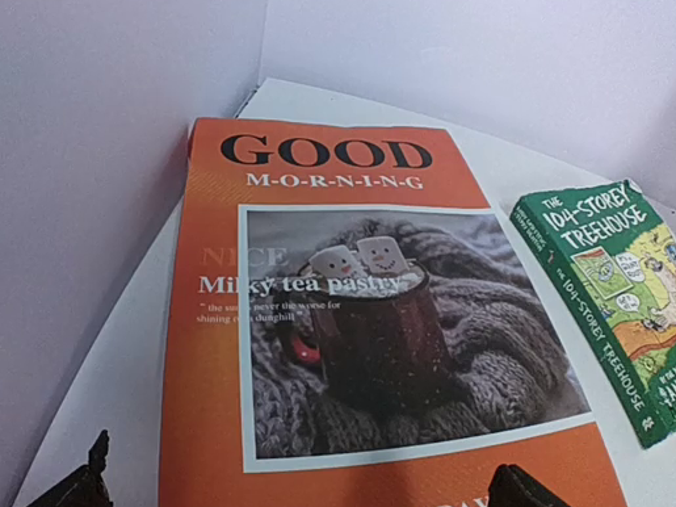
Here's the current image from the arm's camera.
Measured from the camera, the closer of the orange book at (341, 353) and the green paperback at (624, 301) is the orange book.
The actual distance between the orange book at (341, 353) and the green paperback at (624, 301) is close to 206 mm.
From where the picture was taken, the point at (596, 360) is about 245 mm away.
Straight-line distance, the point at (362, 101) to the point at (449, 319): 286 mm.
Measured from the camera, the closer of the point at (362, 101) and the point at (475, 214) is the point at (475, 214).
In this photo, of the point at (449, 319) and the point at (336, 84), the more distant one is the point at (336, 84).
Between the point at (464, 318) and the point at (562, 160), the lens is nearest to the point at (464, 318).
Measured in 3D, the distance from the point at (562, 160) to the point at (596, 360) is 281 mm.
